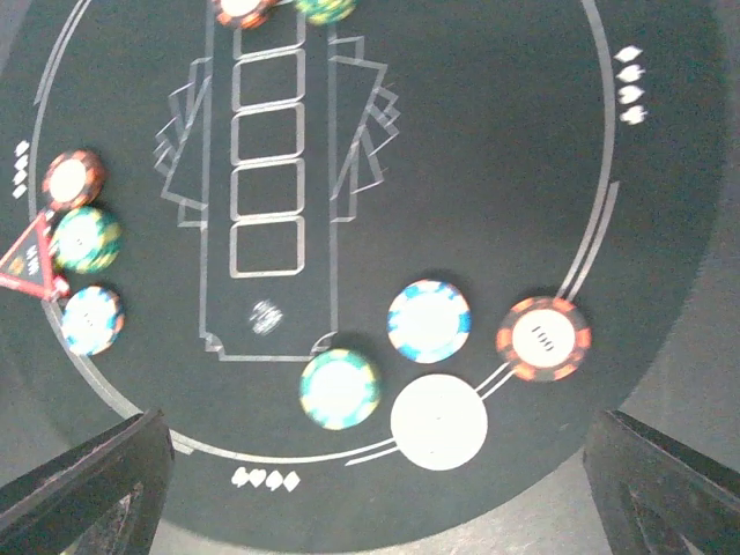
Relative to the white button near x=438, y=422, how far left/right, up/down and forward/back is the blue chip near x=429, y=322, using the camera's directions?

0.5 cm to the left, then 5.2 cm up, then 0.3 cm back

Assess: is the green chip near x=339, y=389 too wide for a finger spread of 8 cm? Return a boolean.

false

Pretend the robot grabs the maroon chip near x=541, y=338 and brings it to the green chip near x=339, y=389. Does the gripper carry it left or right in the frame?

left

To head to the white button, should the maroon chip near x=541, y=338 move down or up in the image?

down

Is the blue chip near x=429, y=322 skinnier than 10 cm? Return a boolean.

true

